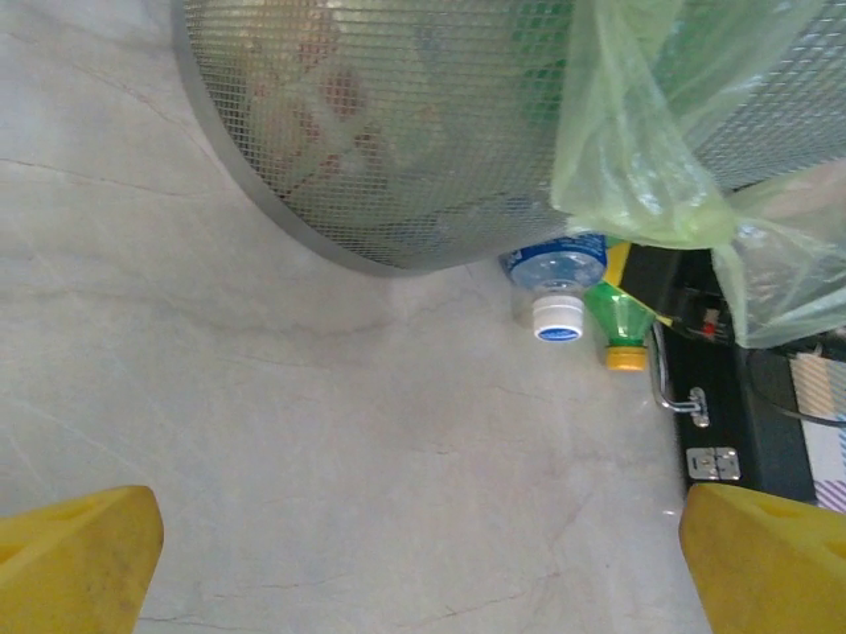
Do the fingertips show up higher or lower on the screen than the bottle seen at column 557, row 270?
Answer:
In the image, the fingertips appear lower than the bottle seen at column 557, row 270.
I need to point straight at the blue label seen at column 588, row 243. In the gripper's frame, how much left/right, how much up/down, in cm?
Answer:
The sideways and vertical offset from the gripper's axis to the blue label seen at column 588, row 243 is 10.6 cm right and 2.6 cm down.
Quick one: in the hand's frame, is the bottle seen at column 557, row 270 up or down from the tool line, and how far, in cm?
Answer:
The gripper's vertical error to the bottle seen at column 557, row 270, expressed in its own frame, is 4.2 cm down.
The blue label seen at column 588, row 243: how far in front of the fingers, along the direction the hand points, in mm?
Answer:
Roughly 238 mm ahead of the tips.
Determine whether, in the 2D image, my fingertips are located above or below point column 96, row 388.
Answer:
The fingertips appear below point column 96, row 388 in the 2D image.
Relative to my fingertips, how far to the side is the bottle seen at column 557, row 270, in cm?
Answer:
Looks like 8.8 cm right.
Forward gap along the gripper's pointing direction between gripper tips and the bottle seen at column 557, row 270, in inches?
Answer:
About 9.2 in along the axis.
